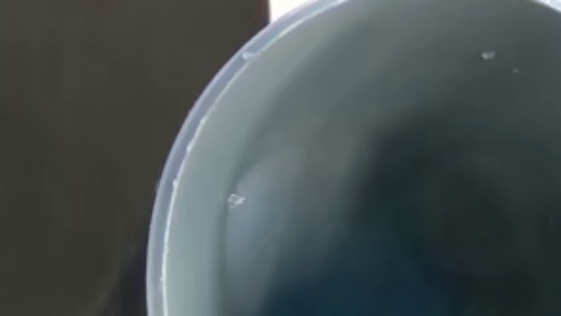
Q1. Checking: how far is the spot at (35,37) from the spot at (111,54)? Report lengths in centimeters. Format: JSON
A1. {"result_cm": 4.2}

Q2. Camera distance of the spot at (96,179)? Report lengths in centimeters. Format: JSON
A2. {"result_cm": 32.0}

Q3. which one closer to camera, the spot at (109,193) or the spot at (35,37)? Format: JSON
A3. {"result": "spot at (35,37)"}

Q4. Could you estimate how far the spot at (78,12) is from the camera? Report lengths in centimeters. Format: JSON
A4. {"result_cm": 29.2}

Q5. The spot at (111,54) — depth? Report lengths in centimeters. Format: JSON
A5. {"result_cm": 31.2}

